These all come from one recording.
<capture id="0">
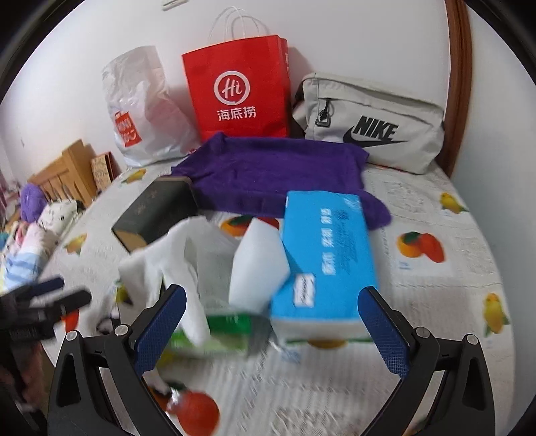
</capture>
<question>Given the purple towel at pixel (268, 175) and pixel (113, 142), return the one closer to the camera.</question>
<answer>purple towel at pixel (268, 175)</answer>
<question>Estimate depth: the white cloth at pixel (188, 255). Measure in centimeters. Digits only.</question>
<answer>17.2</answer>
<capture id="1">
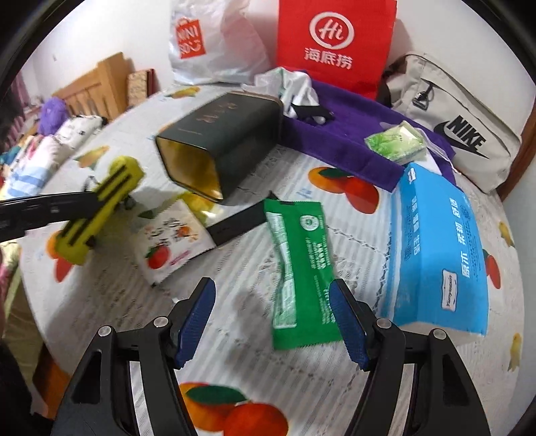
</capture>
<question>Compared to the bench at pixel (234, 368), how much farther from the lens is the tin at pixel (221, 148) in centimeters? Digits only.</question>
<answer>3.2</answer>
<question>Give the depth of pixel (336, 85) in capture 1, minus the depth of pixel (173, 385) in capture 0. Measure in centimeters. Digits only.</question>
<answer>19.5</answer>
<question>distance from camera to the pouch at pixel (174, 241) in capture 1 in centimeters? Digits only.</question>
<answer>15.6</answer>
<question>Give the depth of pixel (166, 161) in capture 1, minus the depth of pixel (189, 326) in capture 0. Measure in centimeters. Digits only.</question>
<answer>4.7</answer>
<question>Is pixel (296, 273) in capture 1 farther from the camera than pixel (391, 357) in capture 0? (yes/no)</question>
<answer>Yes.</answer>
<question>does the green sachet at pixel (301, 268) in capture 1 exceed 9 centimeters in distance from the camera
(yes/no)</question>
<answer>Yes.</answer>
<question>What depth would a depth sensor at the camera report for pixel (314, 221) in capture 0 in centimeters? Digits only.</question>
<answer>19.9</answer>
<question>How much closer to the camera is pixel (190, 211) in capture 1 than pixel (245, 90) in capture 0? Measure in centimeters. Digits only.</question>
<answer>20.0</answer>
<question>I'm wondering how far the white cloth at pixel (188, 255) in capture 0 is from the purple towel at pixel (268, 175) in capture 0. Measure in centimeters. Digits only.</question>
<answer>24.4</answer>
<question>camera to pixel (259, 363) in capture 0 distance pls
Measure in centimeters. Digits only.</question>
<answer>15.9</answer>
